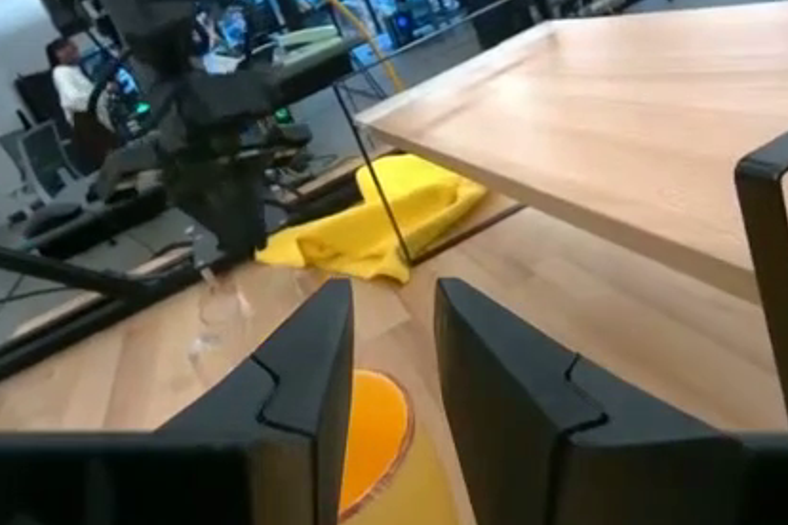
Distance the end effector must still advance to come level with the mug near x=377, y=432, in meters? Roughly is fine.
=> about 0.09 m
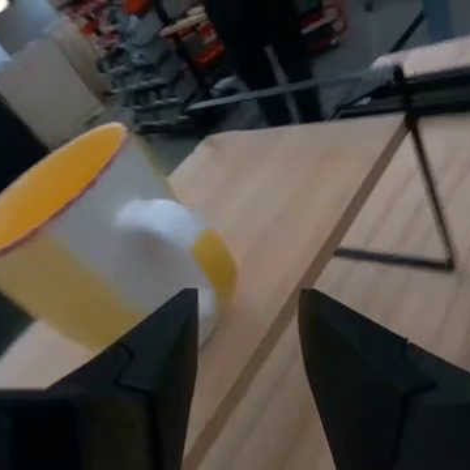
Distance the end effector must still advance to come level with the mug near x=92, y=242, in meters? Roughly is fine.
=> about 0.06 m
